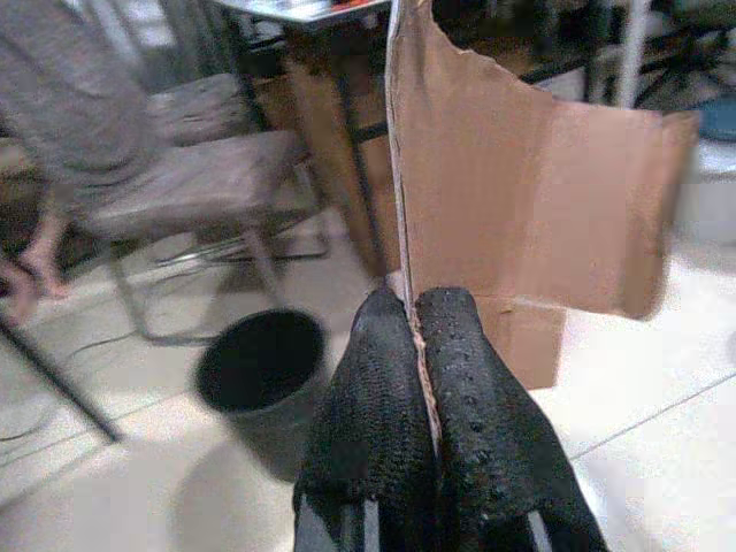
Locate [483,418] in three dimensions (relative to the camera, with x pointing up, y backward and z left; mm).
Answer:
(-19, -61, -15)

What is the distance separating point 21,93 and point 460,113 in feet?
3.557

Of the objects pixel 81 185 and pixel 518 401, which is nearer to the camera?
pixel 518 401

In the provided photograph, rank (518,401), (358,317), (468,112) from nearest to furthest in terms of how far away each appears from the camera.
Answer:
(518,401) → (358,317) → (468,112)

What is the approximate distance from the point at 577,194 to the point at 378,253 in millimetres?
885

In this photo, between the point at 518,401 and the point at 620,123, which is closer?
the point at 518,401

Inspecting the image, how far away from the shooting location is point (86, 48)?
1066mm

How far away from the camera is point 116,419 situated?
3.595 feet

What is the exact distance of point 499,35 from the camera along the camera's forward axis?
98.4 centimetres

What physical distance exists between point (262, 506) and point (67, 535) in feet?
1.261

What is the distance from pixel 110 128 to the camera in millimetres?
1065

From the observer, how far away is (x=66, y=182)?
3.147 feet

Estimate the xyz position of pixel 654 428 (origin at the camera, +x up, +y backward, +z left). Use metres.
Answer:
(-0.281, -0.848, -0.523)

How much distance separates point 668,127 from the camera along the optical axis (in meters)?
0.172

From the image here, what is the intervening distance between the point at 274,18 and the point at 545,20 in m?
0.559

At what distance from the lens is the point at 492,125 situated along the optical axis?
0.156 meters

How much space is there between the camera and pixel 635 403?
890mm

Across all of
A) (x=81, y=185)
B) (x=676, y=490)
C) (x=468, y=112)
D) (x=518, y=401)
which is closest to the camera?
(x=518, y=401)

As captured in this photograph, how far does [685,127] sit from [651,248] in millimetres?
46

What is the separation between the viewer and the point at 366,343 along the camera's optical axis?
74 mm

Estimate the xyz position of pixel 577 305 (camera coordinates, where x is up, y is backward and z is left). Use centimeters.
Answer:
(-1.2, -18.6, -8.3)

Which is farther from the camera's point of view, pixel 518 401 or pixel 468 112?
pixel 468 112
